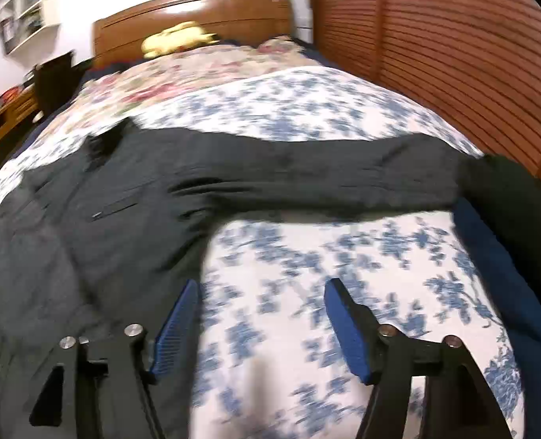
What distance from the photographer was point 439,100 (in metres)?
0.461

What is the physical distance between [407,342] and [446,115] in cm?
63.2

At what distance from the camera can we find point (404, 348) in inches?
2.51

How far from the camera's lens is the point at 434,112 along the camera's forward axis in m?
0.494

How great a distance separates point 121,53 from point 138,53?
139 millimetres

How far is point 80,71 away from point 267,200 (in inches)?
63.70

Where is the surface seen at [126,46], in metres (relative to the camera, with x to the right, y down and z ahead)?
(-0.992, -1.217, 1.161)

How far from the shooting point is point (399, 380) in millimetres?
51

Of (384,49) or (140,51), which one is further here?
(140,51)

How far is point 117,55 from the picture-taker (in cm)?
117.5

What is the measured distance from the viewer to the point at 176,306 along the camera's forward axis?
8.9 centimetres

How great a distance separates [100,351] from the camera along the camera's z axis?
2.34 inches

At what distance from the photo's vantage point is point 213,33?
49.02 inches

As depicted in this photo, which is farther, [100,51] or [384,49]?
[100,51]

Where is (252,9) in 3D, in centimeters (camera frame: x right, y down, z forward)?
(-10.5, -143.3, 119.6)

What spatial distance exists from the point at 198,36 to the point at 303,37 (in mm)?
768

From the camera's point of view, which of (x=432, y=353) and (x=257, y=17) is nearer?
(x=432, y=353)
